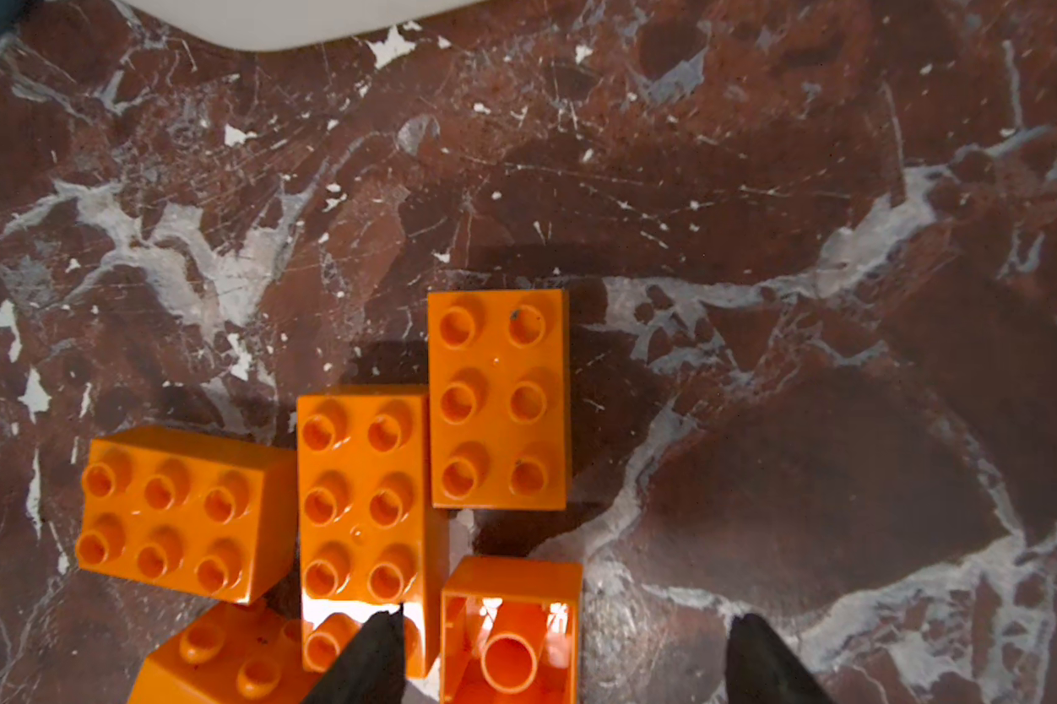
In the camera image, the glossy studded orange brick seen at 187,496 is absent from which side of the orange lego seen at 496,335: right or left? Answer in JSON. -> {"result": "right"}
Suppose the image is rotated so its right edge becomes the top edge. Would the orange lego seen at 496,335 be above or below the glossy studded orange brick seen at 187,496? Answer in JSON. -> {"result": "above"}
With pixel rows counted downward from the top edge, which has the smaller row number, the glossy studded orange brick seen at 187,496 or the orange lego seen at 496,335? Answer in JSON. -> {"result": "the orange lego"}
